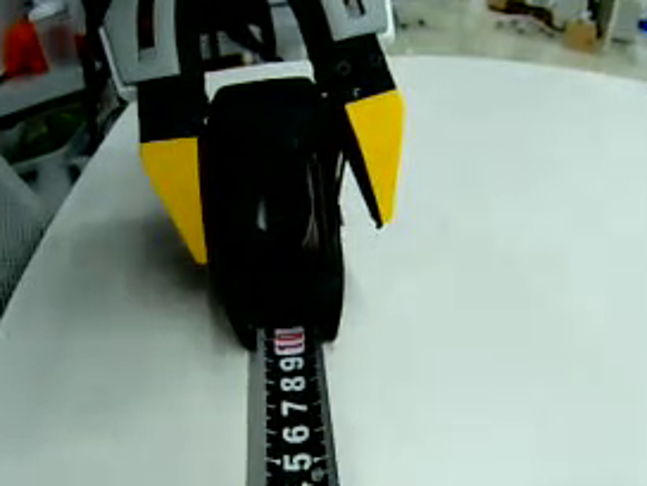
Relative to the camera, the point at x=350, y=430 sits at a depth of 6.1 inches.
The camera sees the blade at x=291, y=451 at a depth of 5.4 inches.
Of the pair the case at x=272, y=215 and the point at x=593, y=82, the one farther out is the point at x=593, y=82.
